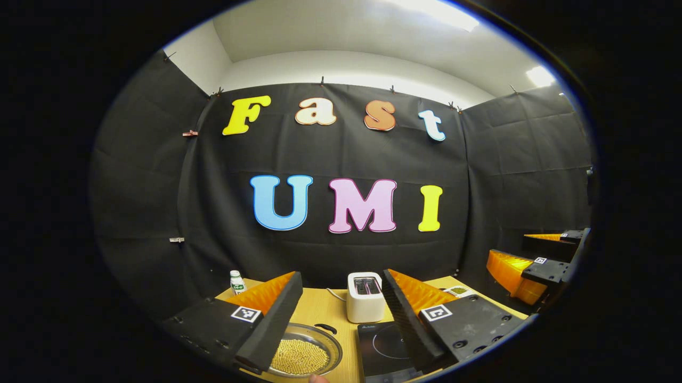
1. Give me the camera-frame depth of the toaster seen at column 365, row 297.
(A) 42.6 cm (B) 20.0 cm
A
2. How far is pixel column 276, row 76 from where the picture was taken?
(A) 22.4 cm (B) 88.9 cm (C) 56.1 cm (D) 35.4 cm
B
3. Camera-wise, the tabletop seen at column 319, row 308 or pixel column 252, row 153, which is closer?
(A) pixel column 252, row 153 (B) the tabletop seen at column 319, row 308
B
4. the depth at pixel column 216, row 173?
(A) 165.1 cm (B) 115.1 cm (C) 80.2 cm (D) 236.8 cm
C
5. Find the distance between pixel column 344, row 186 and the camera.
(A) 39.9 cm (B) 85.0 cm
B
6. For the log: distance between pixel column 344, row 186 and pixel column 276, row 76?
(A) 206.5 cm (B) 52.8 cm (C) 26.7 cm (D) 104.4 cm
D
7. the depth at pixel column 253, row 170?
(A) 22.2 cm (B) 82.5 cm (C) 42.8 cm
B
